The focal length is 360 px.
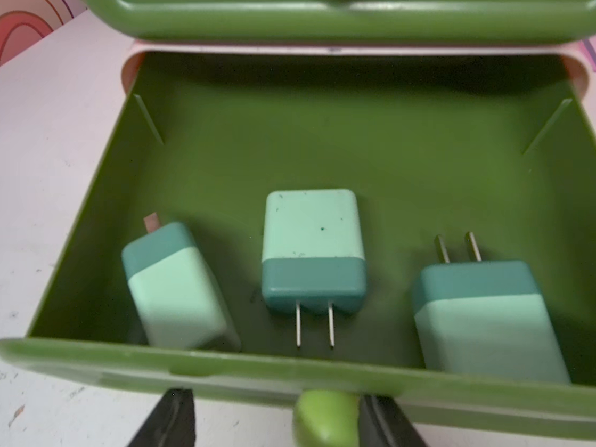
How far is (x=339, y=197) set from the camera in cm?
13.8

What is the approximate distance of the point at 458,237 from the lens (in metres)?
0.152

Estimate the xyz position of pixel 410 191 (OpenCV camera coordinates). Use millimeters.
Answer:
(49, -14, 159)

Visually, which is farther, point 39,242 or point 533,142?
point 39,242

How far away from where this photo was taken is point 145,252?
0.426ft

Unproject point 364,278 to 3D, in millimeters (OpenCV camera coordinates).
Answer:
(23, 18, 127)

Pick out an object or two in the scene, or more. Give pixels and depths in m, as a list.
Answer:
- open drawer [341, 136]: 0.170 m

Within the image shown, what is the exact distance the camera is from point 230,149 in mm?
169

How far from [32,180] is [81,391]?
0.610ft

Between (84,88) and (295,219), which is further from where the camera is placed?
(84,88)

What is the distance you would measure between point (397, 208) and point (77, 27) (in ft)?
1.630

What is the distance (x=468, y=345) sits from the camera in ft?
0.383

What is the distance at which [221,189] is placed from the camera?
0.162 m

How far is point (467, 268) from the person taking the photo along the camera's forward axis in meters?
0.128

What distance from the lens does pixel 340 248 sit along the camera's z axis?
0.130m

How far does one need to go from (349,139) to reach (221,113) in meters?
0.065

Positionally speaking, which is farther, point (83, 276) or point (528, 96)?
point (528, 96)

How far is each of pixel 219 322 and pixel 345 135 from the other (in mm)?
99
